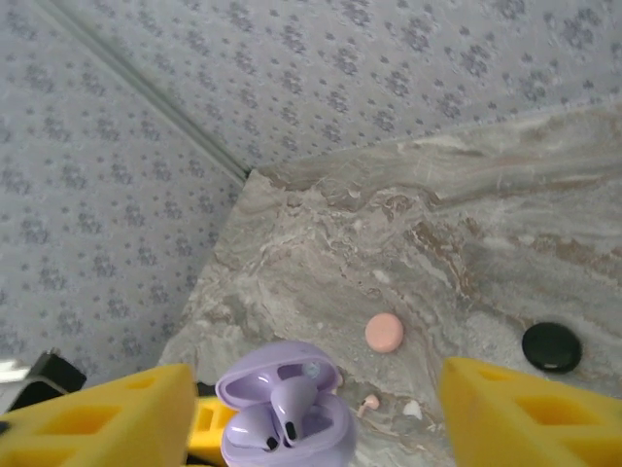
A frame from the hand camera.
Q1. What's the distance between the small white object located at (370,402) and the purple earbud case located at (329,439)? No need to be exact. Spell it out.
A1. thirty-four centimetres

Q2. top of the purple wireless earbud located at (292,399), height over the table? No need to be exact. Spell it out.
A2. thirty-two centimetres

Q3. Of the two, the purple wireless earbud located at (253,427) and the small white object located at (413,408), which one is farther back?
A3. the small white object

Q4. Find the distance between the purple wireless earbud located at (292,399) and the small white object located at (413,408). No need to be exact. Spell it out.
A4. thirty-four centimetres

